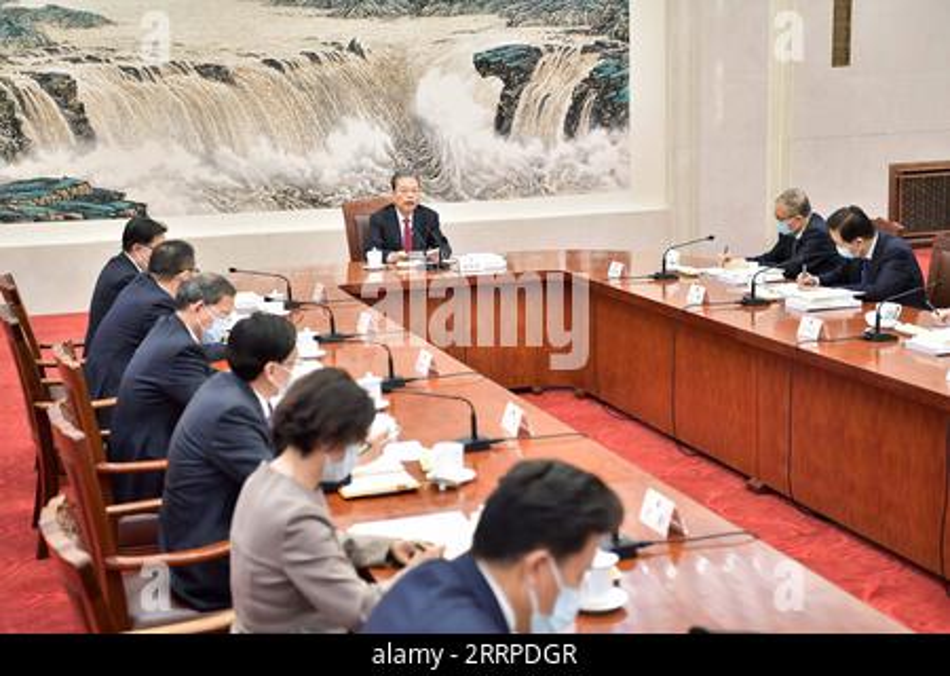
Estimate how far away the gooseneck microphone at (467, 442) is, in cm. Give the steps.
Opposite edges: (404, 387), (484, 451)
Actual size across the line of sight ≈ 27.1 cm
Size in pixels = sqrt((484 - 404)^2 + (451 - 387)^2) = 102 px
Focal length ≈ 1280 px
Depth = focal length * actual size / size in pixels = 1280 * 27.1 / 102 = 340.1 cm
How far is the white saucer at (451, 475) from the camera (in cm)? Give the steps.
Opposite edges: (426, 478), (476, 475)
Actual size across the line of sight ≈ 12.1 cm
Size in pixels = sqrt((476 - 426)^2 + (478 - 475)^2) = 50 px
Depth = focal length * actual size / size in pixels = 1280 * 12.1 / 50 = 309.8 cm
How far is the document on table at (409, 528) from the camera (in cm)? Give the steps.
Opposite edges: (346, 529), (474, 529)
Actual size across the line of sight ≈ 28.2 cm
Size in pixels = 474 - 346 = 128 px
Depth = focal length * actual size / size in pixels = 1280 * 28.2 / 128 = 282.0 cm
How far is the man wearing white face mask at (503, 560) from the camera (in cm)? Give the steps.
Opposite edges: (387, 633), (562, 460)
Actual size across the line of sight ≈ 35.7 cm
Size in pixels = sqrt((562 - 387)^2 + (633 - 460)^2) = 246 px
Depth = focal length * actual size / size in pixels = 1280 * 35.7 / 246 = 185.8 cm
